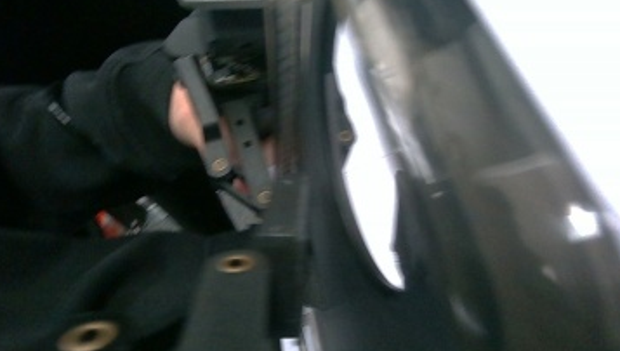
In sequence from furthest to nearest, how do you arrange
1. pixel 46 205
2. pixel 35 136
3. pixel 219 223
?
1. pixel 219 223
2. pixel 46 205
3. pixel 35 136

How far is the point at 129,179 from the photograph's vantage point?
31.0cm

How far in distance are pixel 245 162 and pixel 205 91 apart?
33 millimetres

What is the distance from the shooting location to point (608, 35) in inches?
10.49

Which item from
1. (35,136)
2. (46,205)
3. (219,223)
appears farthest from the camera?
(219,223)

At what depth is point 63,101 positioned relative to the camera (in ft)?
0.945

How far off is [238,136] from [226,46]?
0.125ft

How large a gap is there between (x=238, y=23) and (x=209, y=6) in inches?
0.48

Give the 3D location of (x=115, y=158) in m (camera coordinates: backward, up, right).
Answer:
(-0.284, 0.012, -0.145)

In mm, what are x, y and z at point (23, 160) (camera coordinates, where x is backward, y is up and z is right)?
(-298, 11, -223)

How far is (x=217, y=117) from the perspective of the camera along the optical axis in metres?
0.158

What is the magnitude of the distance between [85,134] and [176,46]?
0.551 feet

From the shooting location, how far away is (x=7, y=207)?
0.313m

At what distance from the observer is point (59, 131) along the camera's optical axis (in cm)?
29.1

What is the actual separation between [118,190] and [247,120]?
0.209m

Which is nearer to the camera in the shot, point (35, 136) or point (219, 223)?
point (35, 136)

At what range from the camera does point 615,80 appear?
24.3 cm

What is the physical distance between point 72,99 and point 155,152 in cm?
8.0

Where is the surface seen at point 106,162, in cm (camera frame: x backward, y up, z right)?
(-29.6, 1.0, -15.8)

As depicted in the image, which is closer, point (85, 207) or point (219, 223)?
point (85, 207)

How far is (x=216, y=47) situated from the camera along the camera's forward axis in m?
0.135

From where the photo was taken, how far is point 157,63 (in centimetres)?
23.8
